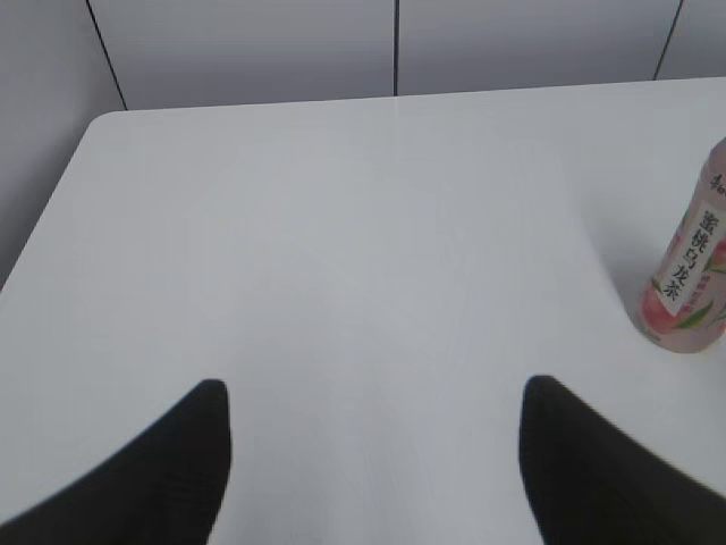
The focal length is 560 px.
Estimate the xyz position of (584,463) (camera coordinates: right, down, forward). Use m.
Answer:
(0.036, 0.034, 0.090)

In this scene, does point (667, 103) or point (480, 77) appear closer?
point (667, 103)

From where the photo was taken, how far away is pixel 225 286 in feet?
1.632

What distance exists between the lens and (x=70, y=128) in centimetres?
67.3

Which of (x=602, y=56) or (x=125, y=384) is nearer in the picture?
(x=125, y=384)

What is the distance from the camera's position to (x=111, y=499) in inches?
2.99

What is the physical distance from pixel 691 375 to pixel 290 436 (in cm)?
29.8

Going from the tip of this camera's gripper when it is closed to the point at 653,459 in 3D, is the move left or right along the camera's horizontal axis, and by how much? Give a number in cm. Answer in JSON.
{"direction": "right", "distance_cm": 4.2}

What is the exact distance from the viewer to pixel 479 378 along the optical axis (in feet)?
1.382

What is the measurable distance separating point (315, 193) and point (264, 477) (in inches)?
11.95

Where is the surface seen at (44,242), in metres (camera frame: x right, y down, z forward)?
(-0.309, -0.011, 0.547)

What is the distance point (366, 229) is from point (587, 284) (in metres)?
0.206

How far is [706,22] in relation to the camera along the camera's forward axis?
75.4 cm

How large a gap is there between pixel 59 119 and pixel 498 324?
0.542 m

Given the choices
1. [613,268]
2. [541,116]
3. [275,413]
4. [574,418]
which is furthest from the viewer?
[541,116]

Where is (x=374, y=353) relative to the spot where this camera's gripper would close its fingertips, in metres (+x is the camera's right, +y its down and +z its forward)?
(0.007, 0.044, 0.320)

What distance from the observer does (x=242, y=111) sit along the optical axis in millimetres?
715

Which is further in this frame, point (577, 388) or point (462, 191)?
point (462, 191)

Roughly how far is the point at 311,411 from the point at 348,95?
0.546 m

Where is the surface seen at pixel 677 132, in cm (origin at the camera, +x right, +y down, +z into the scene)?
(36.3, -13.9, 64.9)

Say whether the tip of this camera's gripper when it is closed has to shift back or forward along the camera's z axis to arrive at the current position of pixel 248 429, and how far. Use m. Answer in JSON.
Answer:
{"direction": "forward", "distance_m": 0.277}

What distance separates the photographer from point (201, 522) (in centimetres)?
10.2

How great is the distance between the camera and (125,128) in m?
0.694

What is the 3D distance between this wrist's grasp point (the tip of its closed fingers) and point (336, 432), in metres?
0.289

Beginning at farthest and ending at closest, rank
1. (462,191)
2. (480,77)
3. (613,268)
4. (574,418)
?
(480,77)
(462,191)
(613,268)
(574,418)

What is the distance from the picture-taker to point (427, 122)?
26.94 inches
